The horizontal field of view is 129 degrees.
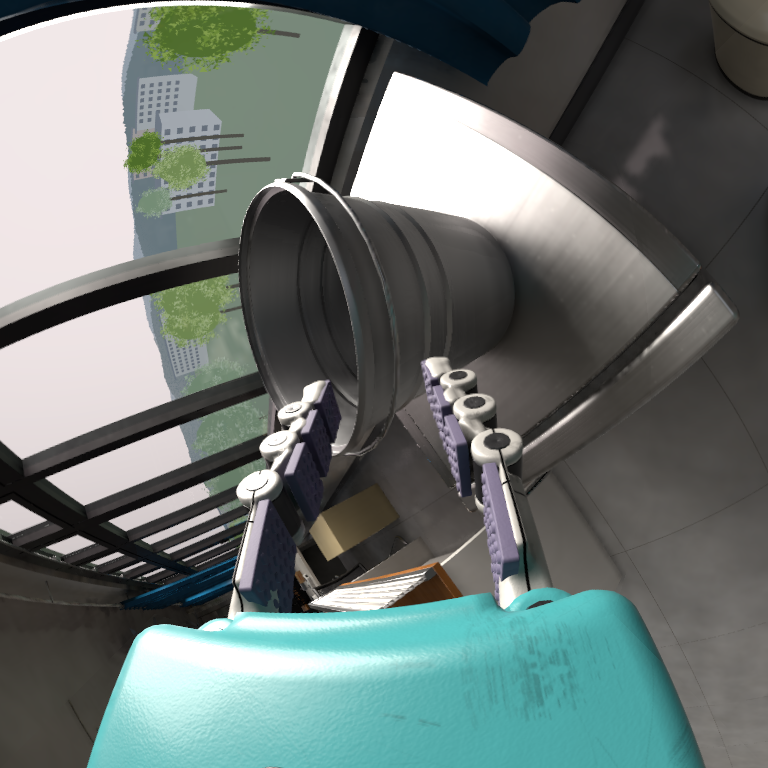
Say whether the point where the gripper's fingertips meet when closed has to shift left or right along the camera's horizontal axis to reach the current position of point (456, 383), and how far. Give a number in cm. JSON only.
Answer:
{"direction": "right", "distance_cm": 3.0}

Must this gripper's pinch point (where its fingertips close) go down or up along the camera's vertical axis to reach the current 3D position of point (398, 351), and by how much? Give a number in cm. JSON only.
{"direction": "up", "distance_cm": 3.3}

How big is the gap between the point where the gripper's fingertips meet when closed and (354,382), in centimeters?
31.0

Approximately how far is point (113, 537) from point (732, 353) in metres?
2.91

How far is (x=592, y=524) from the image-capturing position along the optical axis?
124.8 cm

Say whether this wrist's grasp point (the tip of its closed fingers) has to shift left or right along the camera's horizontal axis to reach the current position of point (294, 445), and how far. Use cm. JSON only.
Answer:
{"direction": "left", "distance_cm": 3.0}

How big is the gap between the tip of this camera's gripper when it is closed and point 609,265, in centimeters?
30.1

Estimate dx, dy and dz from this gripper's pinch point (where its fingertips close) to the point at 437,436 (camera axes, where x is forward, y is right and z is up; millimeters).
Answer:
(449, 97, -83)

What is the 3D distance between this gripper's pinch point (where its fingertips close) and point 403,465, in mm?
2280

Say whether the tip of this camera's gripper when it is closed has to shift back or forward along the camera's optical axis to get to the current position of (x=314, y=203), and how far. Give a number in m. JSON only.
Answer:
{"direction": "forward", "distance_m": 0.066}

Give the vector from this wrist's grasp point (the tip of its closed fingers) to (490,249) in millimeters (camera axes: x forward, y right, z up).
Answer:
(207, 124, 165)

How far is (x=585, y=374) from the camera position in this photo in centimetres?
34.6

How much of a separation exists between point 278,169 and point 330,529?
25.94 metres

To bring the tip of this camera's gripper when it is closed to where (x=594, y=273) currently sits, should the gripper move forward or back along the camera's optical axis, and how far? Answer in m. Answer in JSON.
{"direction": "forward", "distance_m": 0.150}

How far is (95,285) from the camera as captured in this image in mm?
516

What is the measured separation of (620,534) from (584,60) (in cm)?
178.6

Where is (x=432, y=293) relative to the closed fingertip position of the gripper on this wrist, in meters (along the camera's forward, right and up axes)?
(0.127, 0.042, 0.087)

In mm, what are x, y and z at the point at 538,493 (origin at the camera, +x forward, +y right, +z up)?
(1282, 651, -462)

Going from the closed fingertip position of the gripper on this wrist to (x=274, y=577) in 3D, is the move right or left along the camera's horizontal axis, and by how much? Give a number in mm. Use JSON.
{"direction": "left", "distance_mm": 26}

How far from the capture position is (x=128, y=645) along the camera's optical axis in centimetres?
223.2
